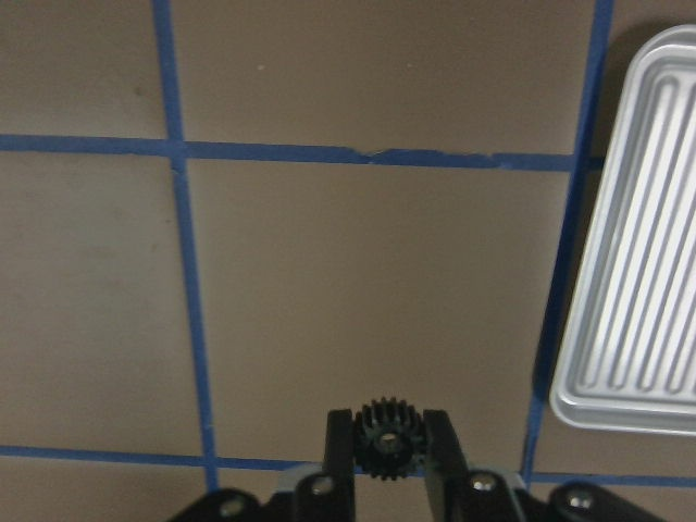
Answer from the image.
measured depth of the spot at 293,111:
29.6 cm
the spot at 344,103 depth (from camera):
29.4 cm
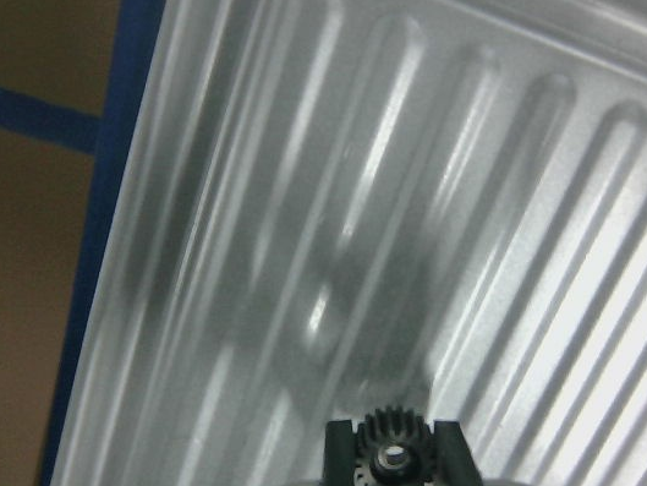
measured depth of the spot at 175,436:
16.9 cm
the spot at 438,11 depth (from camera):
13.4 cm
